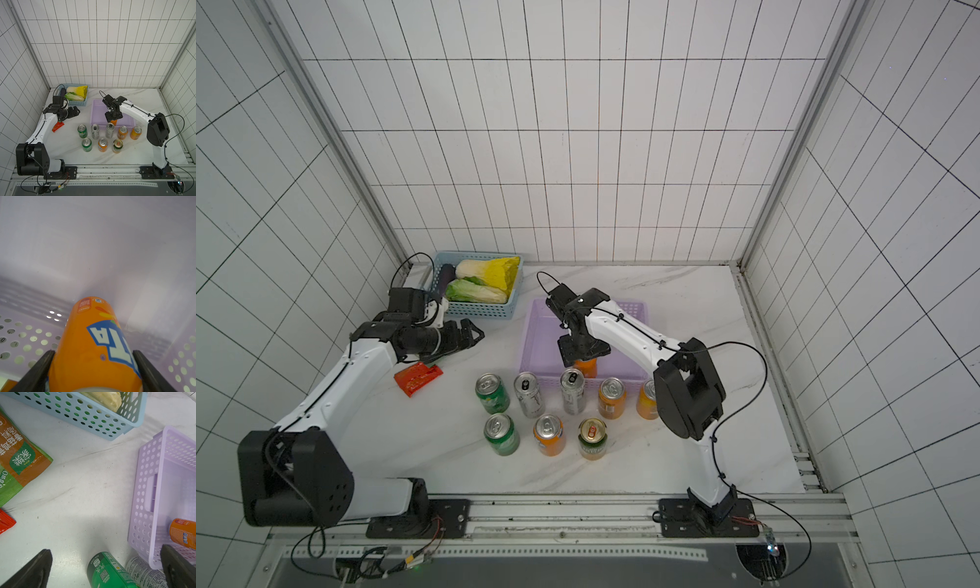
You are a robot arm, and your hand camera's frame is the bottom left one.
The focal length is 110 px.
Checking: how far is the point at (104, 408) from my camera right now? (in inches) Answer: The depth is 6.2 in.
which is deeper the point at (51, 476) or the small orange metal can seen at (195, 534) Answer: The small orange metal can seen at (195, 534).
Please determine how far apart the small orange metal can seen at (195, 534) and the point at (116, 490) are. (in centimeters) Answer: It comes to 19.5 cm.
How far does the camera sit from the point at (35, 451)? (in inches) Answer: Its depth is about 7.2 in.
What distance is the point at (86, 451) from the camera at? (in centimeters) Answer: Estimated at 23.0 cm.
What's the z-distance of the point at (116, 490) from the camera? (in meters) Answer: Roughly 0.258 m.
